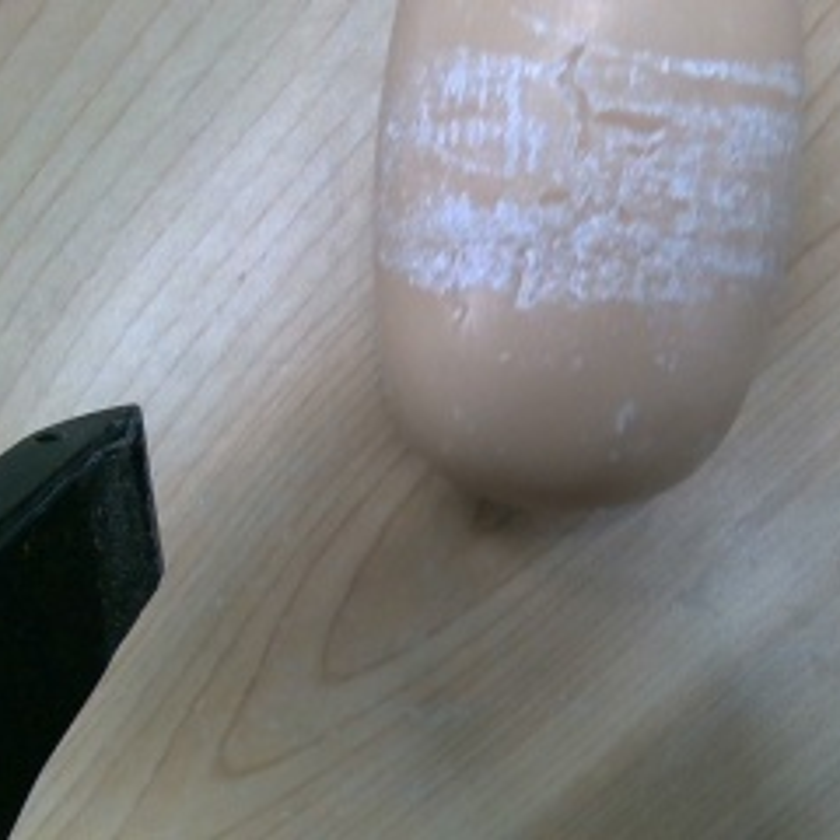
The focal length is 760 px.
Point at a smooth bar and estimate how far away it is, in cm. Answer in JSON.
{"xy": [586, 246], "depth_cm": 9.5}
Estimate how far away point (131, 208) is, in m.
0.12
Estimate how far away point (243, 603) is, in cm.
13.6
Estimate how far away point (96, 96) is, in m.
0.12
